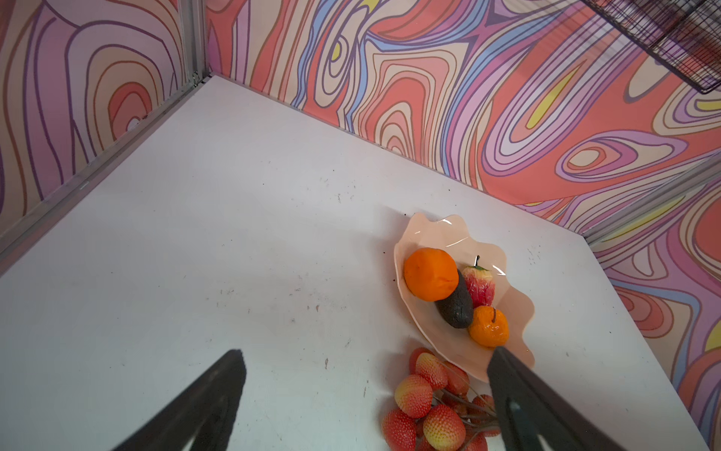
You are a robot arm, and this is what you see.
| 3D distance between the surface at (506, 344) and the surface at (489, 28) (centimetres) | 53.5 |
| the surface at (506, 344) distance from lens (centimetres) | 38.0 |
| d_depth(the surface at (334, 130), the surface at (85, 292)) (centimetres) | 33.5 |
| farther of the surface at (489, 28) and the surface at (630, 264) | surface at (630, 264) |
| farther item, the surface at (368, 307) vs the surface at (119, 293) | surface at (368, 307) |
